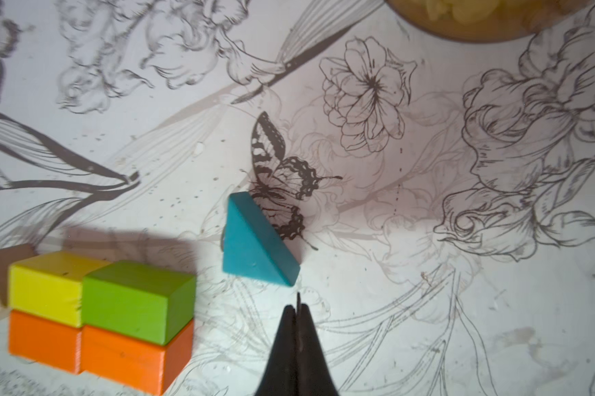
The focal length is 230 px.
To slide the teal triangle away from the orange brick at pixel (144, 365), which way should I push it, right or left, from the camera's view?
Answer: Right.
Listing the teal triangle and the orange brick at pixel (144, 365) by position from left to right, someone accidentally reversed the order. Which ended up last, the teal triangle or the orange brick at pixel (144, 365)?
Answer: The orange brick.
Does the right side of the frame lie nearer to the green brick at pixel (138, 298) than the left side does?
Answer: No.
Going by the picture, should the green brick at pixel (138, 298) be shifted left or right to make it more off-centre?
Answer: Left.
